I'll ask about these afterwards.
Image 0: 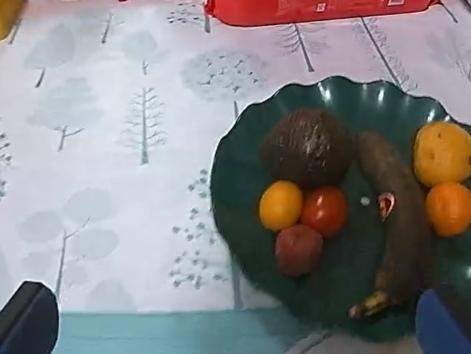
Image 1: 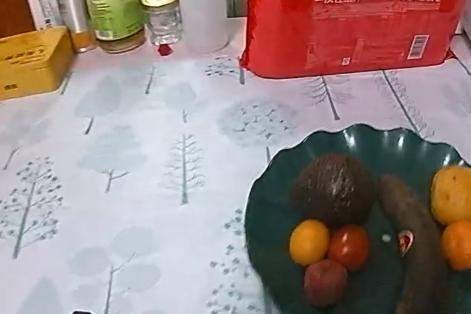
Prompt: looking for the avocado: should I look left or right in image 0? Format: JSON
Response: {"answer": "right"}

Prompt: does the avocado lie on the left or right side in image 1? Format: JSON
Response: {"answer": "right"}

